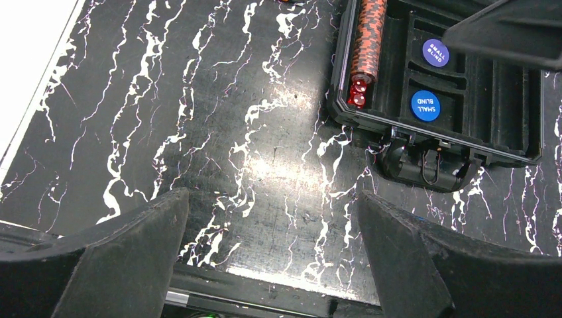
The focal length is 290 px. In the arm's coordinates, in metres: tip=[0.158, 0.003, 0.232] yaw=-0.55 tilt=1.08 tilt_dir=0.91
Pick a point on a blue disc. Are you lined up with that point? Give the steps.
Blue disc: at (426, 106)
Spot straight below the gripper: (238, 208)
Offset right in the image ~ 0.274 m
Offset up in the image ~ 0.153 m
Image right, in the arm's axes = (cos(yaw), sin(yaw)) = (cos(-0.55), sin(-0.55)) = (0.853, -0.523)
Image up, in the arm's axes = (-sin(yaw), cos(yaw)) = (0.523, 0.853)
Move = offset right * image right + offset up * image up = 0.274 * (0.853, -0.523) + 0.153 * (0.523, 0.853) = (0.314, -0.013) m
New position = tip + move = (0.158, 0.003) + (0.314, -0.013) = (0.472, -0.010) m
Distance to move = sqrt(0.314**2 + (-0.013)**2) = 0.314 m
Lined up (within 0.02 m)? 0.314 >= 0.02, so no
